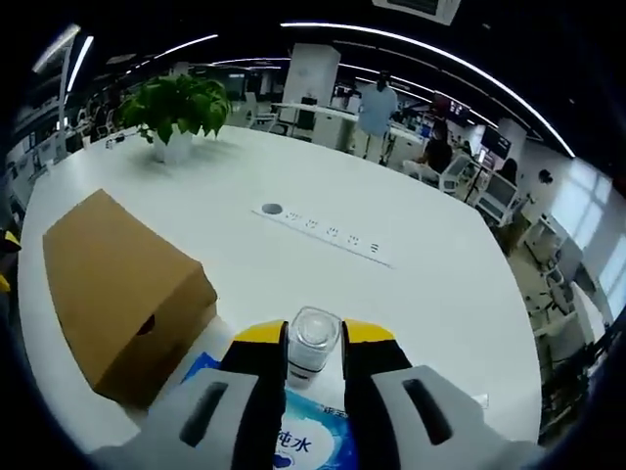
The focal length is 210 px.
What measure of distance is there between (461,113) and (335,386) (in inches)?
126.53

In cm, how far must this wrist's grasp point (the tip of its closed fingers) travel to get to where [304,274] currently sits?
16.5

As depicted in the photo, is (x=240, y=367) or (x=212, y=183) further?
(x=212, y=183)

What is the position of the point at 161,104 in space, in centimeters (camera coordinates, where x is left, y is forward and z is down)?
(40.3, 35.5, -33.5)

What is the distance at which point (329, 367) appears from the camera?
0.622ft

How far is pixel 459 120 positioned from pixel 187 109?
3.079 metres

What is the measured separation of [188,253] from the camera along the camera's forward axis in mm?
272

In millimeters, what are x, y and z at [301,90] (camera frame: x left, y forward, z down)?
(332, 4548, -3711)

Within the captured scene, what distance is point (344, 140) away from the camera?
9.885ft

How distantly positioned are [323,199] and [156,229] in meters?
0.361

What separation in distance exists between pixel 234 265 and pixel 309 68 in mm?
5740

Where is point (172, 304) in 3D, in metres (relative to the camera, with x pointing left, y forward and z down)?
(0.113, 0.128, 0.058)

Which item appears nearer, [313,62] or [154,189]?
[154,189]

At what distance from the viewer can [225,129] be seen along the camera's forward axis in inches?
35.07

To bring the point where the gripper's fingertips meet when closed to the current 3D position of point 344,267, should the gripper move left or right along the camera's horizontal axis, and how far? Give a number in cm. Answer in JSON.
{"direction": "right", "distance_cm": 3.6}

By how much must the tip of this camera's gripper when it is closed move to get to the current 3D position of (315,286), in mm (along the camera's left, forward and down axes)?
(10, 151, 21)

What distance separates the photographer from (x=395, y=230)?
43.2cm

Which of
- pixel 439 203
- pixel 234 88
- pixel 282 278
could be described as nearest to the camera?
pixel 282 278

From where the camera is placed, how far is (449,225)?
1.712ft

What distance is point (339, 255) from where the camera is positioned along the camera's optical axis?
1.109ft

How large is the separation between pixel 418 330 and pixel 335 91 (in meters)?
5.992

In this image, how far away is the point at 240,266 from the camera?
0.909 ft

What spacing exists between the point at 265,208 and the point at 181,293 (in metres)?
0.284

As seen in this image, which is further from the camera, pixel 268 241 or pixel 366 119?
pixel 366 119

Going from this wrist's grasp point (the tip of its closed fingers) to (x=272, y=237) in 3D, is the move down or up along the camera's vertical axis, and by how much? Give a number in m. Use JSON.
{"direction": "up", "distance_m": 0.045}

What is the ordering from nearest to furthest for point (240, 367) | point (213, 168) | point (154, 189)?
1. point (240, 367)
2. point (154, 189)
3. point (213, 168)

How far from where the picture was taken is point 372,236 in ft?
1.300
